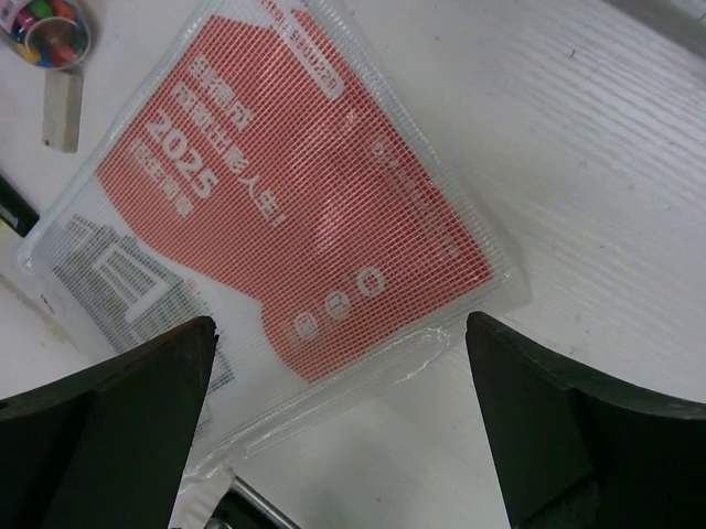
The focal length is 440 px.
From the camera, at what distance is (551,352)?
0.342 ft

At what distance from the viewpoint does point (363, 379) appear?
27.1cm

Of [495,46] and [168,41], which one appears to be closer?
[495,46]

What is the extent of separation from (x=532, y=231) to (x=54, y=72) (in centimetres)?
31.5

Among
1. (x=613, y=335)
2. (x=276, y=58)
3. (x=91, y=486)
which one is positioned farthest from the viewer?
(x=276, y=58)

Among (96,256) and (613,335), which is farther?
(96,256)

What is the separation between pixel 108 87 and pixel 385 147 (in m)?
0.194

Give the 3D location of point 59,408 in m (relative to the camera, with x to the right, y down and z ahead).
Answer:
(-0.051, 0.024, 0.074)

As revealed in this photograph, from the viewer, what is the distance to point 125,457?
0.300ft

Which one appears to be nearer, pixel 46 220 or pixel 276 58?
pixel 276 58

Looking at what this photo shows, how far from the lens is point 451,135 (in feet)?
0.702

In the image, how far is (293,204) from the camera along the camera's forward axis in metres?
0.255

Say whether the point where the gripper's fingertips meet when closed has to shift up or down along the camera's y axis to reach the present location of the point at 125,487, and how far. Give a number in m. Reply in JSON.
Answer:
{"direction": "down", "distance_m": 0.027}

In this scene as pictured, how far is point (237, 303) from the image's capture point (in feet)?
0.953

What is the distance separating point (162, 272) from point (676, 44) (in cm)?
31.2

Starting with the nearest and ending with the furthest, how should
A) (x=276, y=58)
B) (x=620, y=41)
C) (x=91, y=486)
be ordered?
(x=91, y=486) < (x=620, y=41) < (x=276, y=58)

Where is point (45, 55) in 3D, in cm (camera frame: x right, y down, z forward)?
(-18.7, -12.8, 26.1)

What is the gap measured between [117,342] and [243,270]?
0.147 metres

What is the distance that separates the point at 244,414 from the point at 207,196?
15.8cm

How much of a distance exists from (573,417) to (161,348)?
0.095 m

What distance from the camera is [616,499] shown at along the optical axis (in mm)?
66

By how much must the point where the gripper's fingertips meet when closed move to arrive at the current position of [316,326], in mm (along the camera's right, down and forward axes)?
(-19, 18, 123)

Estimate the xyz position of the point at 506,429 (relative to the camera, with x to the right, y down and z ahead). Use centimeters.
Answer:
(3.9, 4.1, 11.0)

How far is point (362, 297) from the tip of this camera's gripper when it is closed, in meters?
0.106

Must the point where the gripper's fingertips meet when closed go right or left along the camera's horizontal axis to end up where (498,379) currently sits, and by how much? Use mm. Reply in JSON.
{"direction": "right", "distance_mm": 44}

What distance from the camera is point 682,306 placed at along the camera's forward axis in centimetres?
19.7

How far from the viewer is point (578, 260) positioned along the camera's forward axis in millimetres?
208
